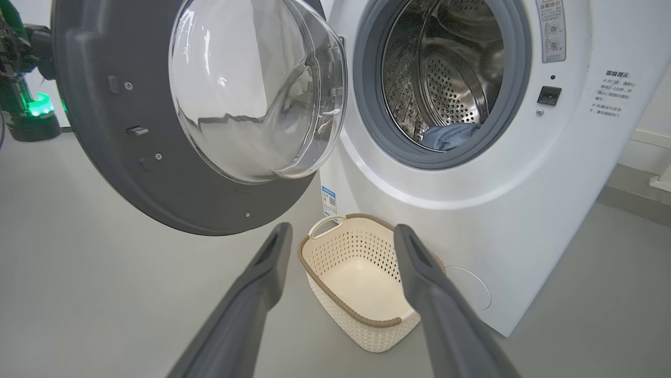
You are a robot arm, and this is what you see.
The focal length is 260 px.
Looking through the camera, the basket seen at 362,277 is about 62.8 centimetres away.
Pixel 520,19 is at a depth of 29.3 centimetres.
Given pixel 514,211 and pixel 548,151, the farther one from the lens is pixel 514,211.
